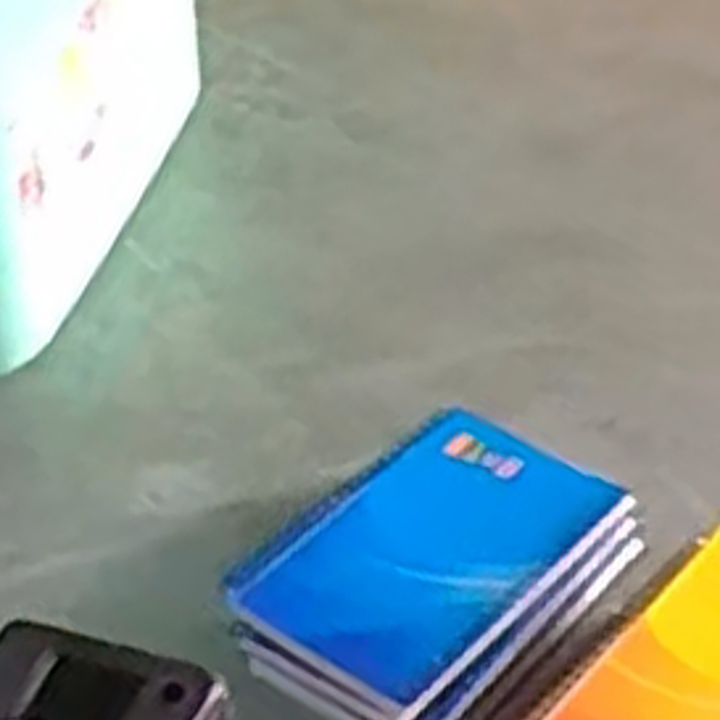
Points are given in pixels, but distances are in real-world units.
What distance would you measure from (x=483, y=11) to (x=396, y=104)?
5.45 inches

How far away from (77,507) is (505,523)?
183mm

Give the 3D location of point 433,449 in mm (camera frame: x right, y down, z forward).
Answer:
(29, 35, 688)

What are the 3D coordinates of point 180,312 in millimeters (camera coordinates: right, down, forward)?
(-84, -22, 818)

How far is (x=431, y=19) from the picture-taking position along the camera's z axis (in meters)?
1.07

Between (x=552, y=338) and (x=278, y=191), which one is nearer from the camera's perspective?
(x=552, y=338)

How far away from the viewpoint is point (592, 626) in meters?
0.64

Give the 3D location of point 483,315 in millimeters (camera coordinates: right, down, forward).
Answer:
(54, -19, 780)

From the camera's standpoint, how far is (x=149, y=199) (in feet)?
2.99

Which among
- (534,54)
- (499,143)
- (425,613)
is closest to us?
(425,613)

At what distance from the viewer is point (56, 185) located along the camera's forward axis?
80.4cm

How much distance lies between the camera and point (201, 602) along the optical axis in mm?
640

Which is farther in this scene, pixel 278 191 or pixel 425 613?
pixel 278 191

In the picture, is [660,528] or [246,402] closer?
[660,528]

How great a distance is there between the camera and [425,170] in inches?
34.78

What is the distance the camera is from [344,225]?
856 millimetres

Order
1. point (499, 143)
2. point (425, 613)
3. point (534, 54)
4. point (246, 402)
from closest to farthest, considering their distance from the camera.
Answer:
point (425, 613) < point (246, 402) < point (499, 143) < point (534, 54)

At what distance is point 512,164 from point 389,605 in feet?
0.98

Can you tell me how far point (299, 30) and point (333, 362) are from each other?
376 millimetres

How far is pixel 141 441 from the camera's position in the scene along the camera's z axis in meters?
0.75

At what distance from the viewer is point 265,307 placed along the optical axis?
2.658 feet

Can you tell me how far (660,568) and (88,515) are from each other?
0.23m

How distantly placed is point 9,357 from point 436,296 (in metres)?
0.20
